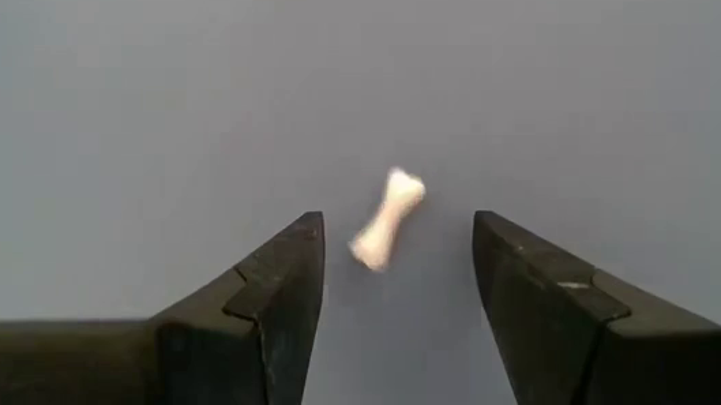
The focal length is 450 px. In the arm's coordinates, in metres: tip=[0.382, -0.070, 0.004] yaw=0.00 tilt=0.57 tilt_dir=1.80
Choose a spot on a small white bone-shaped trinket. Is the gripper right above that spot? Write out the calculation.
Small white bone-shaped trinket: pixel (389, 220)
Spot straight below the gripper: (404, 232)
Error right in the picture ≈ -0.004 m
Error up in the picture ≈ 0.003 m
Picture right, in the arm's axes = (cos(yaw), sin(yaw)) = (cos(0.00), sin(0.00)) = (1.000, 0.000)
Picture up, in the arm's axes = (-sin(yaw), cos(yaw)) = (0.000, 1.000)
Move = error right · picture right + error up · picture up = -0.004 · (1.000, 0.000) + 0.003 · (0.000, 1.000) = (-0.004, 0.003) m
New position = tip + move = (0.382, -0.070) + (-0.004, 0.003) = (0.378, -0.067) m
Length of the move = √((-0.004)² + 0.003²) = 0.005 m
Lined up (within 0.02 m)? 0.005 < 0.02, so yes
